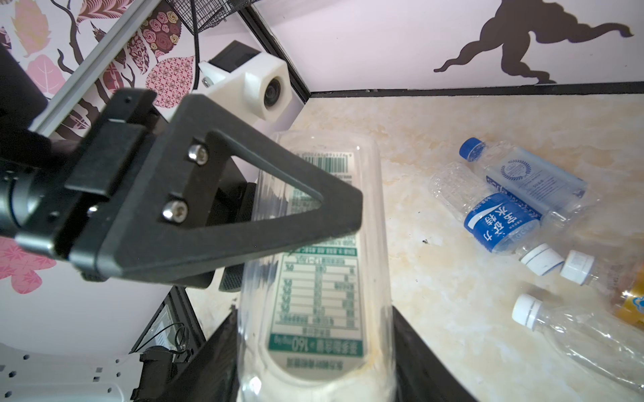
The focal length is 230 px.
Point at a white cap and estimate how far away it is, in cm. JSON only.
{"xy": [528, 305], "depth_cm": 24.5}
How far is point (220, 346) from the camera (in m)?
0.07
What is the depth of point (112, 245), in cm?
6.5
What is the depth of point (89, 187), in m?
0.07
